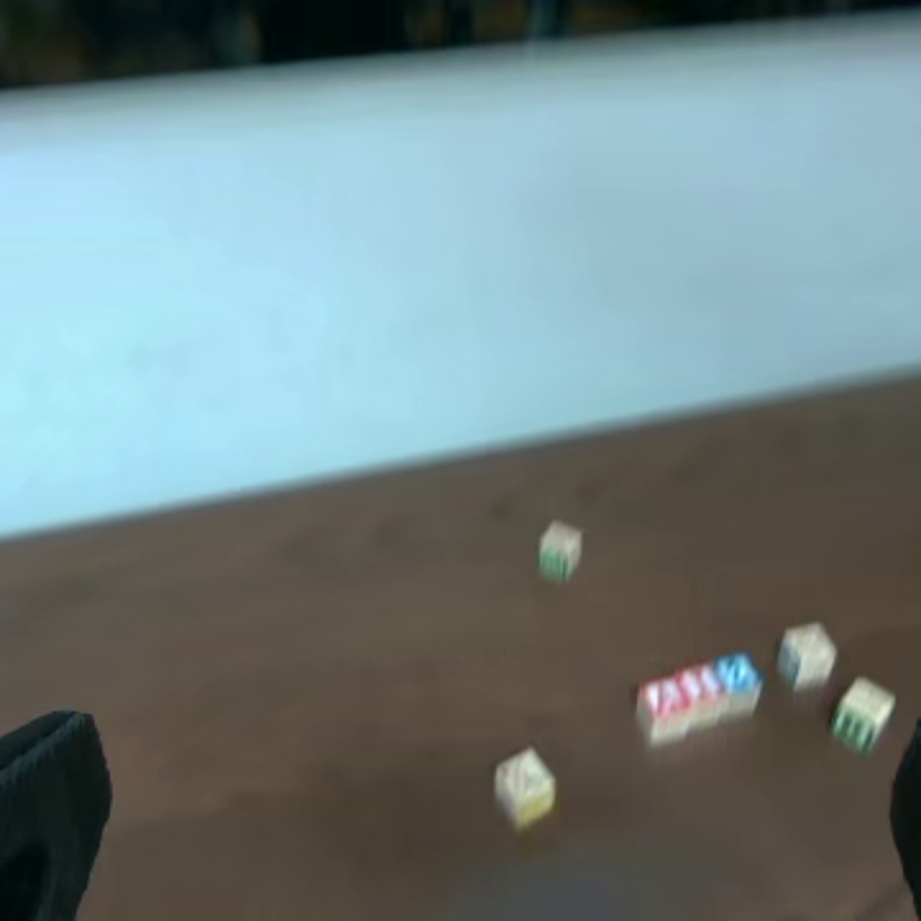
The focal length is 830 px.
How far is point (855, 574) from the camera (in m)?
0.75
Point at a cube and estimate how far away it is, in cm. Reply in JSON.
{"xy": [523, 771], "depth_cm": 57.3}
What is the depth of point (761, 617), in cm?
71.4
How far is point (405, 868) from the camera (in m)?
0.55
